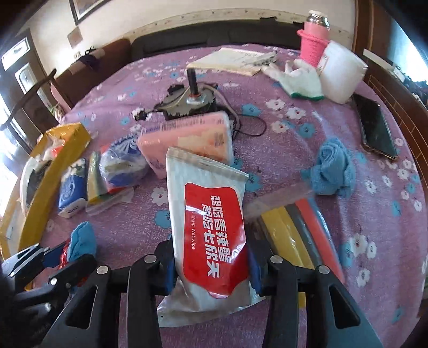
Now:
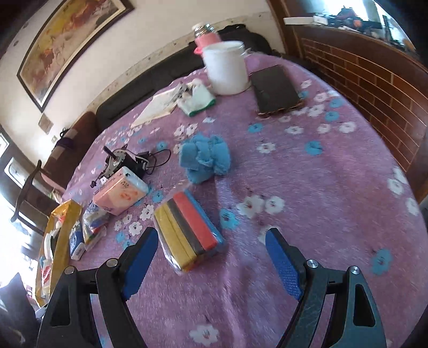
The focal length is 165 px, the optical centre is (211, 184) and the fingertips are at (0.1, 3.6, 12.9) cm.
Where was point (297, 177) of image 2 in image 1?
[385, 231]
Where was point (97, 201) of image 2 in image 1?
[145, 146]
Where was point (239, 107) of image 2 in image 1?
[343, 121]
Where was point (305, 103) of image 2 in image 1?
[396, 160]
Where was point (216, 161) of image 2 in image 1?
[351, 183]
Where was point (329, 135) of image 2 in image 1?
[407, 204]
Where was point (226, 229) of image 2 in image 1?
[348, 268]
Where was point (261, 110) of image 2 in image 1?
[367, 142]
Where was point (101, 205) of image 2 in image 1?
[151, 154]
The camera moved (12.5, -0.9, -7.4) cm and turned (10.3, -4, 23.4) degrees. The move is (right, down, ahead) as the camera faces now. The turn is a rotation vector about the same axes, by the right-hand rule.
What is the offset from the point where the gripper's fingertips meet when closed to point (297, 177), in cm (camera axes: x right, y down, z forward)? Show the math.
In image 1: (385, 231)
Lens distortion: too large to triangulate
Depth: about 15.4 cm
Right of the camera: about 8.9 cm
Down from the camera: about -0.7 cm
From the fingertips = (right, down, depth) - fingertips = (8.9, -0.7, 15.4) - (0.1, 3.6, 12.9) = (8.8, -4.3, 2.5) cm
If I closed now, would that point be between the fingertips? no
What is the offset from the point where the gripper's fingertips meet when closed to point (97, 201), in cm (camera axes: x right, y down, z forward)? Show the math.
In image 1: (145, 146)
Lens distortion: too large to triangulate
Depth: about 20.3 cm
Right of the camera: about -17.1 cm
Down from the camera: about 2.6 cm
From the fingertips = (right, down, depth) - fingertips = (-17.1, 2.6, 20.3) - (0.1, 3.6, 12.9) = (-17.2, -1.0, 7.4) cm
If I closed now, would that point be between the fingertips? no
